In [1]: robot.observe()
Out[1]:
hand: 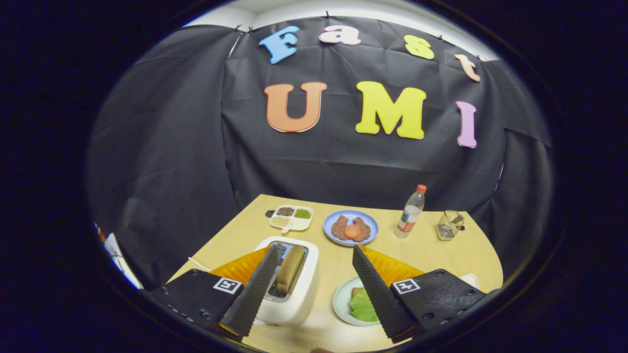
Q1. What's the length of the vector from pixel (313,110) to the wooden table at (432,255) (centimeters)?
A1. 86.3 centimetres

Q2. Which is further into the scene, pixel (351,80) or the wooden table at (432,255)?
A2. Pixel (351,80)

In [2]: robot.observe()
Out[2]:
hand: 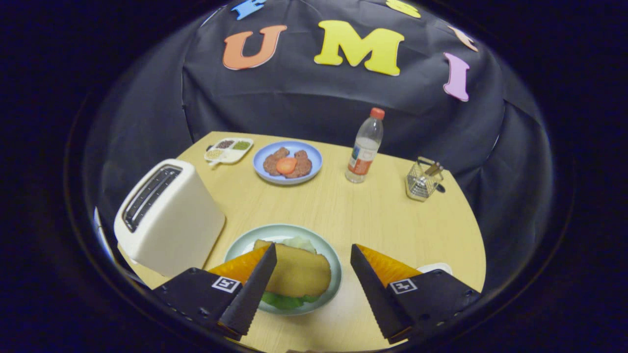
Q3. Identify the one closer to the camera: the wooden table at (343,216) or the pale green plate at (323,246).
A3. The pale green plate

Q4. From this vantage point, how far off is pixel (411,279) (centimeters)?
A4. 6.2 centimetres

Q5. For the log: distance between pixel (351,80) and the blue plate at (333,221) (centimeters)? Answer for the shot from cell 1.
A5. 73.9 centimetres

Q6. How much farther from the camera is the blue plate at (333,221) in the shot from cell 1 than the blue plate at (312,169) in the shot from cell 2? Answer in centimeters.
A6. 12.9 centimetres

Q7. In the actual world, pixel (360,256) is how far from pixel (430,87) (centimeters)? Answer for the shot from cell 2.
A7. 79.3 centimetres

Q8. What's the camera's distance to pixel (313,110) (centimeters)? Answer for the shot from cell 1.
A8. 69.0 centimetres

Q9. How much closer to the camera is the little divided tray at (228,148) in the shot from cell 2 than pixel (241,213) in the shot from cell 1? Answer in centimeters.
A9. 13.1 centimetres

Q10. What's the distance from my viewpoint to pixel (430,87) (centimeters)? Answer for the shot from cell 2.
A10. 43.8 centimetres

